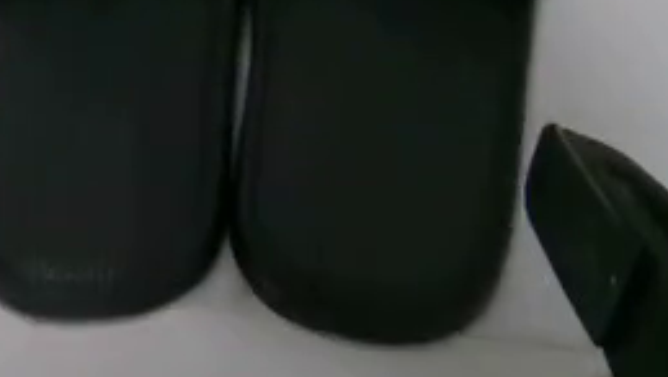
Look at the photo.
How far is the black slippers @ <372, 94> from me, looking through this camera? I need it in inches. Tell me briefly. The distance from the camera to the black slippers @ <372, 94> is 9.3 in.
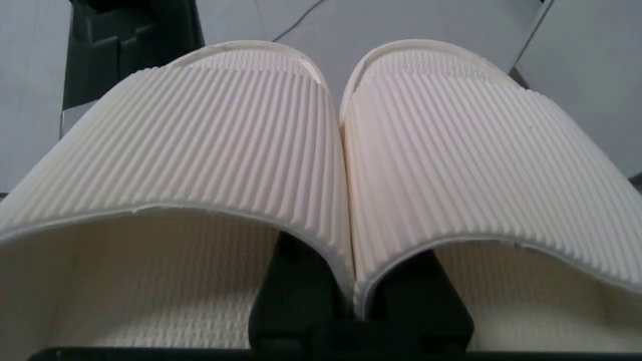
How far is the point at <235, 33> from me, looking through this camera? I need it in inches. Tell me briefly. The distance from the camera to the point at <235, 33> is 37.5 in.
